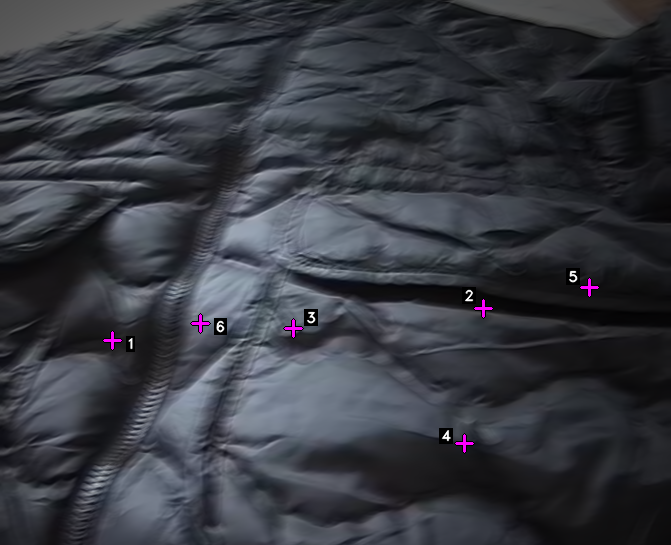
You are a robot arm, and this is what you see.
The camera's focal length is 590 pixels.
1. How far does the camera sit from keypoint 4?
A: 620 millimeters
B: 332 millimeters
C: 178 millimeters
C
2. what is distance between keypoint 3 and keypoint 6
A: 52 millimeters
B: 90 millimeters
A
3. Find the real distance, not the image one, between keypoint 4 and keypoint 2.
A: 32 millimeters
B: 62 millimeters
B
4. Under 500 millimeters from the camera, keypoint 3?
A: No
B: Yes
B
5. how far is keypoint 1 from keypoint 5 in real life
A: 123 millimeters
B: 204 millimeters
B
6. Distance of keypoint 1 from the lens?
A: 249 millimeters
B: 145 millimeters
A
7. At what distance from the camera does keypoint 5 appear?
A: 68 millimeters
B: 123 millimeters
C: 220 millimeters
C
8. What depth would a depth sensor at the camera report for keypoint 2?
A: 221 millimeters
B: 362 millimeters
A
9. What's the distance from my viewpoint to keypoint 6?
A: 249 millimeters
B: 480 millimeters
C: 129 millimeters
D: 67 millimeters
A
